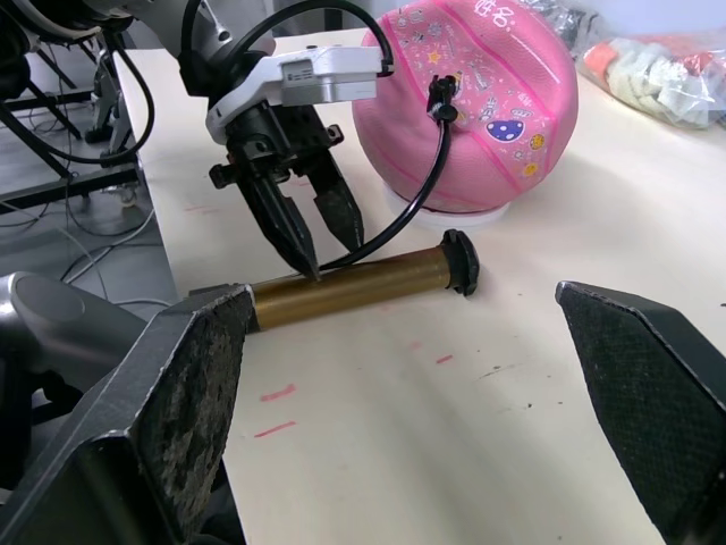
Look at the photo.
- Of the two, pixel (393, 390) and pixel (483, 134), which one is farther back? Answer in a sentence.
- Pixel (483, 134) is further.
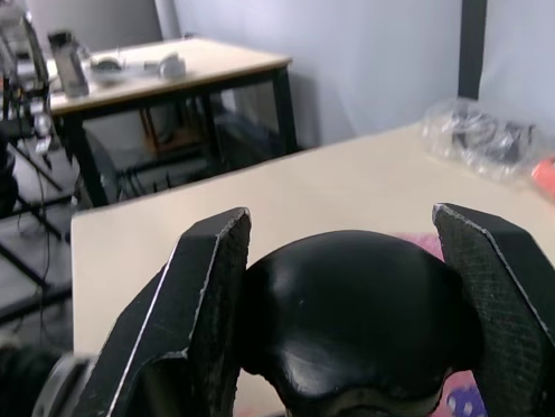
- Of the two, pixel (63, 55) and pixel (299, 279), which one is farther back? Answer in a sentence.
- Pixel (63, 55) is further.
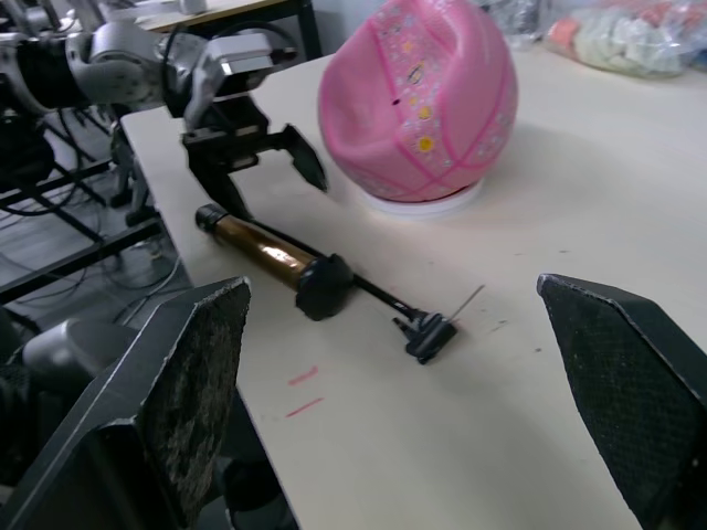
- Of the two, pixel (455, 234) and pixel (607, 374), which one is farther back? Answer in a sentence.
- Pixel (455, 234) is further.
